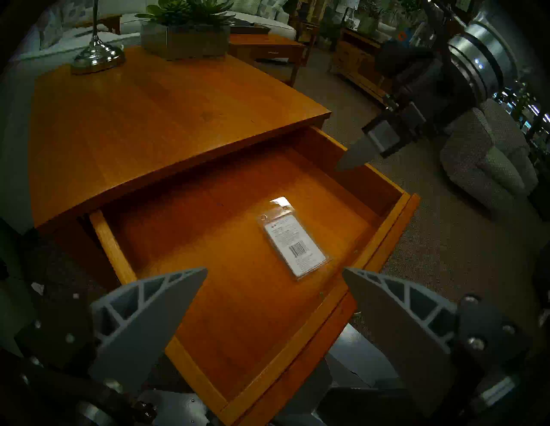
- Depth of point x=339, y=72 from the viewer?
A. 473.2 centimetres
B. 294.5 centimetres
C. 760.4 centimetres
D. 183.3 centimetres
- B. 294.5 centimetres
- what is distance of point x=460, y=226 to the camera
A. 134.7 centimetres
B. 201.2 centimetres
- A. 134.7 centimetres
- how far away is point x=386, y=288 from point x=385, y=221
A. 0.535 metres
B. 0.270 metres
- B. 0.270 metres
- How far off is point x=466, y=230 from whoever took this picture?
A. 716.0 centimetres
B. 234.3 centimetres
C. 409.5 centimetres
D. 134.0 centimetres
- D. 134.0 centimetres
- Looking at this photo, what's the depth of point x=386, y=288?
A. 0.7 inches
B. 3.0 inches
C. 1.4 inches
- B. 3.0 inches
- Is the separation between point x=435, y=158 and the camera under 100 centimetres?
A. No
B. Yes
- A. No
